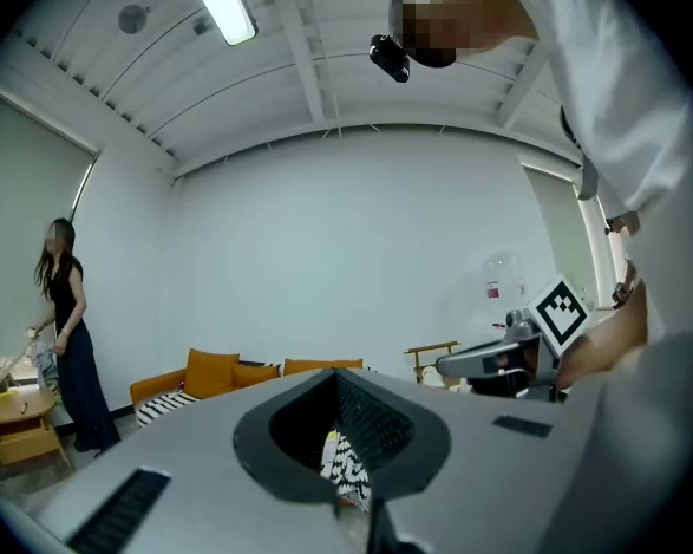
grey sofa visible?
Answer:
no
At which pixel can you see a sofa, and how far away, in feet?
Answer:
(210, 377), 3.4 feet
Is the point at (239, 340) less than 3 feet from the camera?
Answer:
no
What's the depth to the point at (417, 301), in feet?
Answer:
approx. 4.1 feet
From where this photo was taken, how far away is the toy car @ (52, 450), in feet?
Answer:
not found
